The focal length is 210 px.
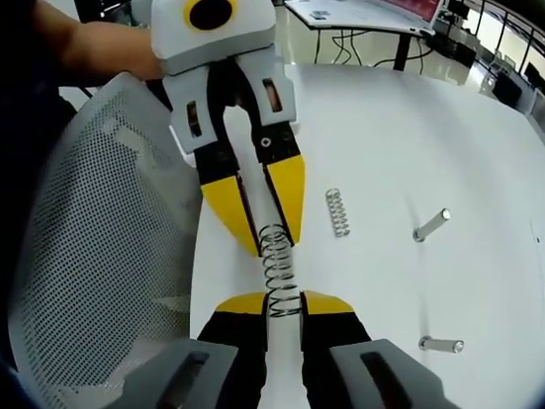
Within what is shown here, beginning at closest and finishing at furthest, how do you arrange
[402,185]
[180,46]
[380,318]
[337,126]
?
[180,46] → [380,318] → [402,185] → [337,126]

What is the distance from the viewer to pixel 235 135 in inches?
11.58

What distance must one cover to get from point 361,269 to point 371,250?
23 millimetres

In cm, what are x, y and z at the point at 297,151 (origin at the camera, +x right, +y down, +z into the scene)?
(1.4, -3.0, 11.7)

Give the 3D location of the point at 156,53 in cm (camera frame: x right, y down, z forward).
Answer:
(-7.0, -8.9, 8.6)

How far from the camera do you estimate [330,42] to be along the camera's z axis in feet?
1.88

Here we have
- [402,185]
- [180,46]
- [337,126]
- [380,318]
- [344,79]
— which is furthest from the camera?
[344,79]

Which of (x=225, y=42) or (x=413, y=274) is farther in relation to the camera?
(x=413, y=274)

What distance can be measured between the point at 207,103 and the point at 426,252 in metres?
0.25

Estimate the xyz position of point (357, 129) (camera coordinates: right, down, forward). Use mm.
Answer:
(125, -110, 277)

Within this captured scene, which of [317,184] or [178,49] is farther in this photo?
[317,184]

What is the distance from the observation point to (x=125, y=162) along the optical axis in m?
0.19

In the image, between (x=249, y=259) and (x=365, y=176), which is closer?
(x=249, y=259)

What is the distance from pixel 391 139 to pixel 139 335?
0.41m

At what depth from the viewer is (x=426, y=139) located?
0.26 meters

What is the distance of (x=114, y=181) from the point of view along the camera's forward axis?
0.583 feet

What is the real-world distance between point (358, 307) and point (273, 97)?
0.618 ft

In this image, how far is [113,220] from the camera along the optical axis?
175mm

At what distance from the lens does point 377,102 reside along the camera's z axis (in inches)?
12.25

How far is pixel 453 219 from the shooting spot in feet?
0.63

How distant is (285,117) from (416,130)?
0.28m

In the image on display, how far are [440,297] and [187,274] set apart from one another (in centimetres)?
31.2

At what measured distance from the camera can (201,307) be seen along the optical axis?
0.598ft
